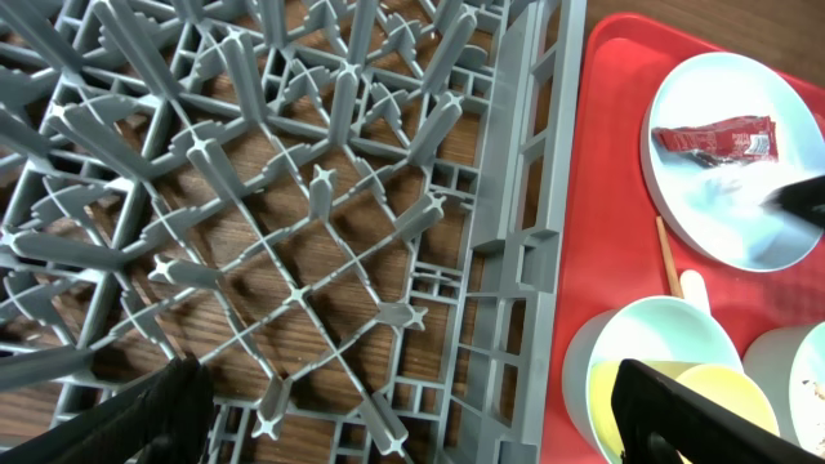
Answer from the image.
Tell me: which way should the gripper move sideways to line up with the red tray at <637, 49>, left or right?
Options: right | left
right

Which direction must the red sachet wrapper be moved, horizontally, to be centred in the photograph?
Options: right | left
left

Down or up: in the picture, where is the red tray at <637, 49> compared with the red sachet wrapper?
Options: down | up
up

